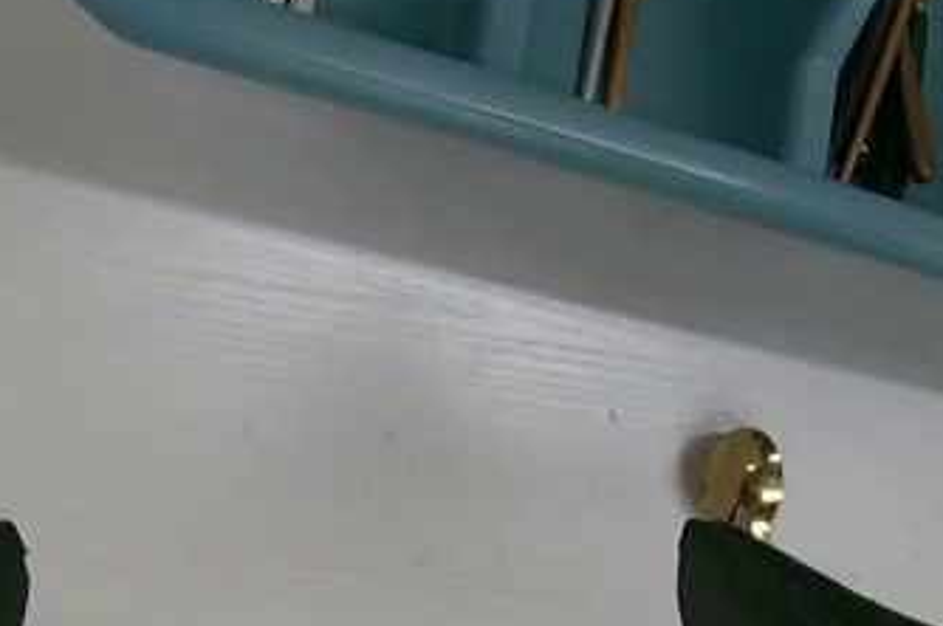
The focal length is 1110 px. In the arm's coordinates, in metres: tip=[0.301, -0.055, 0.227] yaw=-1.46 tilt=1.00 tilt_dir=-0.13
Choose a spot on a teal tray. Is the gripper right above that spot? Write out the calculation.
Teal tray: at (410, 69)
Going straight down, the gripper lands at: (136, 522)
Error right in the image: about 0.058 m
Error up in the image: about 0.119 m
Image right, in the arm's axes = (cos(yaw), sin(yaw)) = (cos(-1.46), sin(-1.46)) = (0.111, -0.994)
Image up, in the arm's axes = (-sin(yaw), cos(yaw)) = (0.994, 0.111)
Move = error right * image right + error up * image up = 0.058 * (0.111, -0.994) + 0.119 * (0.994, 0.111) = (0.125, -0.044) m
Target = tip + move = (0.301, -0.055) + (0.125, -0.044) = (0.426, -0.099) m
Distance to move = sqrt(0.125^2 + (-0.044)^2) = 0.133 m
Lined up (within 0.02 m)? 0.133 >= 0.02, so no
